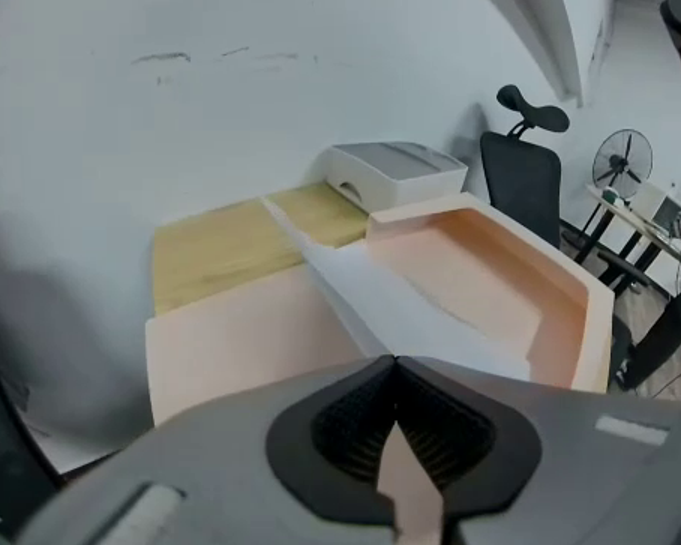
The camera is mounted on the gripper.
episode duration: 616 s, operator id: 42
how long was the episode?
616 s
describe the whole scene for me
A gripper with dark jaws is in the foreground, facing a table against a white wall. On the table are a peach tray-like piece with raised edges, a white strip lying next to it, and a white and grey box at the back. Off to the right there's a black office chair, a fan and a desk.
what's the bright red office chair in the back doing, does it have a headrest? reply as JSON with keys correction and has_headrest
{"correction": "the office chair is black, not bright red", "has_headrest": true}
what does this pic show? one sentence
A gripper's view of a table by a white wall, holding a peach open tray and a white and grey box, with an office area behind to the right.
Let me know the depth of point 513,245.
~0.301m
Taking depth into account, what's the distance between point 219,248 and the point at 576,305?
~0.555m
